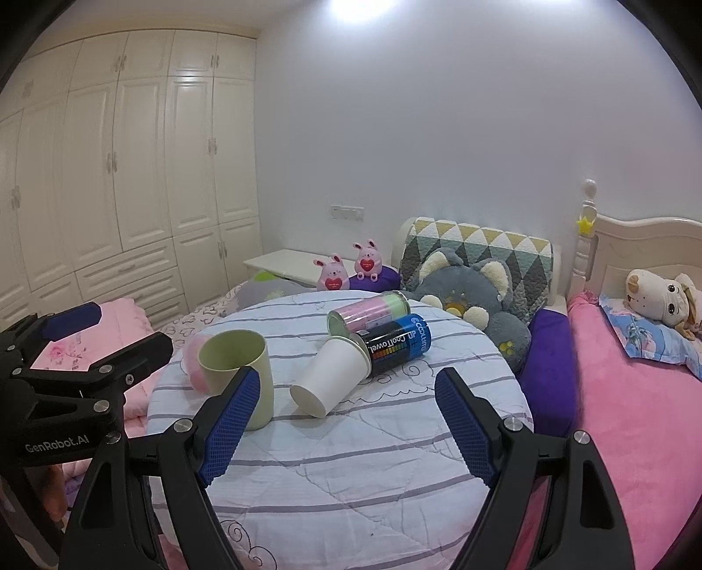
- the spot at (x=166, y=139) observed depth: 131 centimeters
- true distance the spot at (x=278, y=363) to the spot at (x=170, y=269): 173 centimeters
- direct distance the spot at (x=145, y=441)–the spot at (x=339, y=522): 19 centimeters
